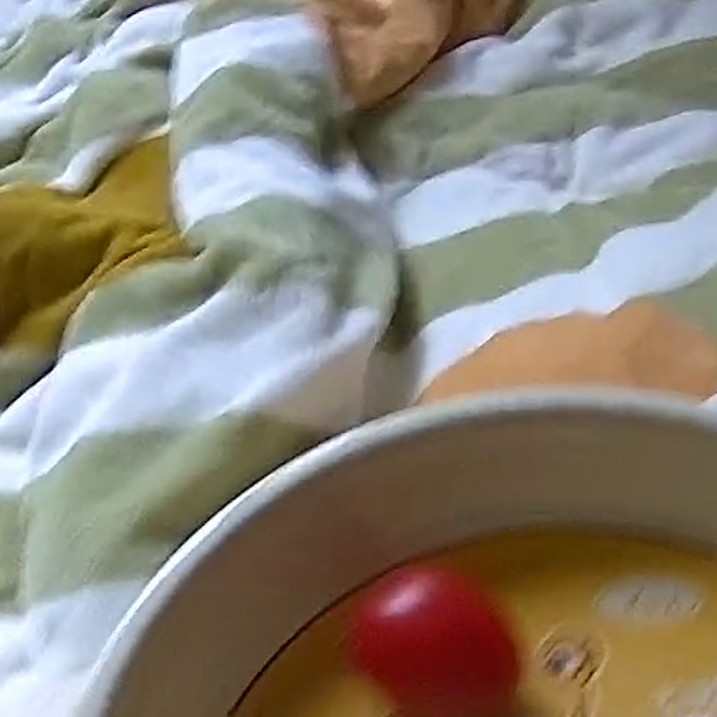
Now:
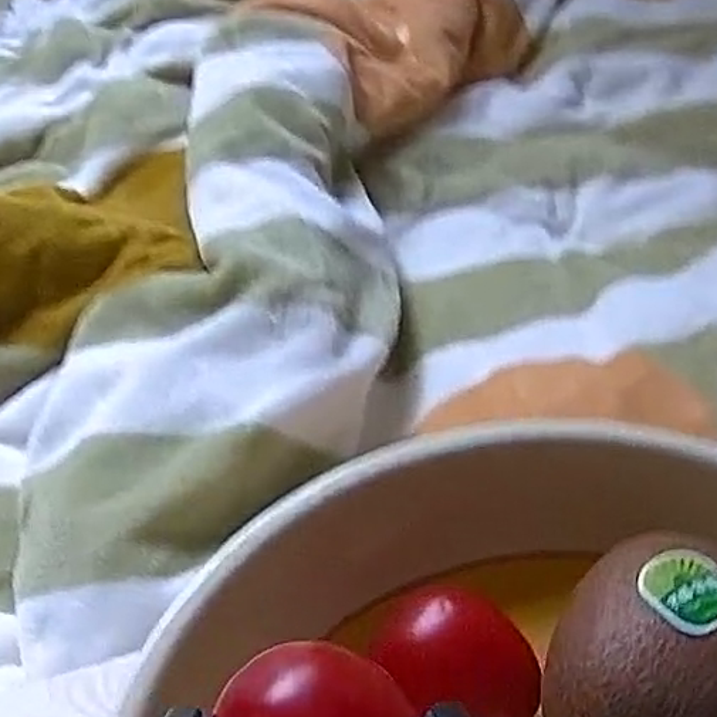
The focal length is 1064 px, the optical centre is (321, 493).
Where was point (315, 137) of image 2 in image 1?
[301, 111]
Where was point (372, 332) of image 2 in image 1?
[368, 305]
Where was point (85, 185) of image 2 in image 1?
[74, 181]
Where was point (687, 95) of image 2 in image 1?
[680, 35]
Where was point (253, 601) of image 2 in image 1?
[224, 597]
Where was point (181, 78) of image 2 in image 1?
[162, 64]
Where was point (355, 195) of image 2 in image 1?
[346, 165]
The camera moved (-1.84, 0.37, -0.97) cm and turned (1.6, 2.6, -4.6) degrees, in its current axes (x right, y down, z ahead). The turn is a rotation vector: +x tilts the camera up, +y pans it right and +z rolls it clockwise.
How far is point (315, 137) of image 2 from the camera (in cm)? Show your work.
In image 1: (301, 111)
Lens distortion: too large to triangulate
Depth by eye ≈ 58.4 cm
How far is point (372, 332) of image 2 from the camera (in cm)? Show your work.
In image 1: (368, 305)
Lens distortion: small
Corrected for the turn = (368, 305) rotated by (-1.6, -2.6, 4.6) degrees = (333, 338)
Disparity in x = 333 - 372 = -39 px
Pixels from centre = 333 - 321 = 12 px
Depth = (focal length × move right - pixels from centre × move ahead) / disparity = (1064 × (-1.84) - 12 × (-0.97)) / (-39) = (-1957.76 - (-11.64)) / (-39) = -1946.12 / (-39) = 49.9 cm
